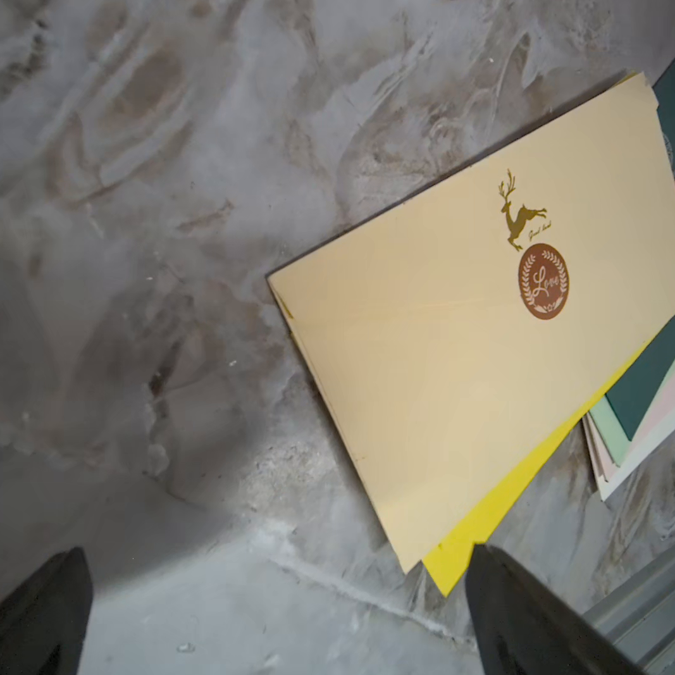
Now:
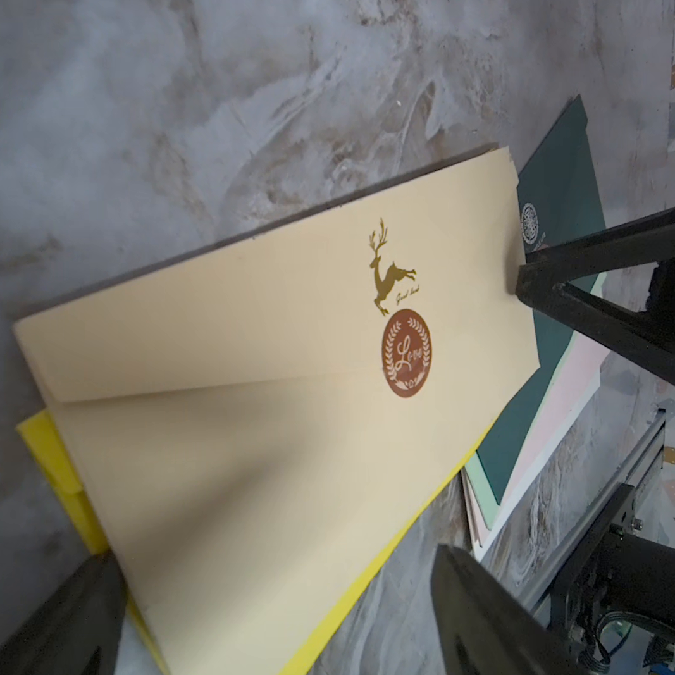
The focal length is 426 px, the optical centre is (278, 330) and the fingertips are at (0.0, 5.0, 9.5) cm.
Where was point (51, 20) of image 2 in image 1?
[222, 57]
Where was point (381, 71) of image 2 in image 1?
[472, 35]
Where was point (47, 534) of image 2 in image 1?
[232, 400]
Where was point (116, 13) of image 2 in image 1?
[260, 42]
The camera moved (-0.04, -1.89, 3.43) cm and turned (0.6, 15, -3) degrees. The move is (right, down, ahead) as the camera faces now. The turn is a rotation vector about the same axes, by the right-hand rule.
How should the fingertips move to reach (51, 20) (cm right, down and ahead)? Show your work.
Same point in image 1: (222, 57)
Lens distortion: small
Corrected for the turn = (222, 57) rotated by (-0.6, -15, 3) degrees = (118, 39)
Parallax in x = 118 − 51 = 67 px
Pixels from centre = 118 − 278 = -160 px
Depth = (focal length × move right − pixels from centre × move ahead) ÷ parallax = (426 × (-0.04) − (-160) × 3.43) ÷ 67 = (-17.04 − (-548.8)) ÷ 67 = 531.76 ÷ 67 = 7.9 cm
Right of the camera ≈ -4.2 cm
Down from the camera ≈ -5.4 cm
From the fingertips = (right, down, depth) − fingertips = (-4.2, -5.4, 7.9) − (0.0, 5.0, 9.5) = (-4.2, -10.4, -1.6) cm
Is that point where the fingertips would close? no
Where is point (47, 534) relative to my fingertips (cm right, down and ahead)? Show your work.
Same point in image 1: (232, 400)
Lens distortion: small
Corrected for the turn = (232, 400) rotated by (-0.6, -15, 3) degrees = (109, 404)
Parallax in y = 404 − 534 = -130 px
Pixels from centre = 404 − 330 = 74 px
Depth = (focal length × move down − pixels from centre × move ahead) ÷ parallax = (426 × (-1.89) − 74 × 3.43) ÷ (-130) = (-805.14 − 253.82) ÷ (-130) = -1058.96 ÷ (-130) = 8.1 cm
Right of the camera ≈ -4.4 cm
Down from the camera ≈ 3.6 cm
From the fingertips = (right, down, depth) − fingertips = (-4.4, 3.6, 8.1) − (0.0, 5.0, 9.5) = (-4.4, -1.4, -1.4) cm
Is that point where the fingertips would close? no
